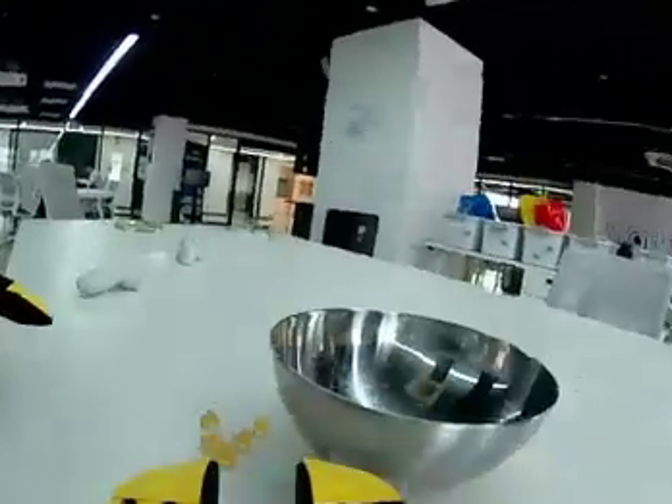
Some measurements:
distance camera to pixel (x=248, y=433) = 0.28 metres
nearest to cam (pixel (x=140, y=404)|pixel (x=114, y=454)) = pixel (x=114, y=454)
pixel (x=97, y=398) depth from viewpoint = 0.28 metres
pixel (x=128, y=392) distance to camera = 0.30 metres
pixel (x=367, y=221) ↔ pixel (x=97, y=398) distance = 2.91 metres
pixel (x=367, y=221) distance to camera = 3.13 metres
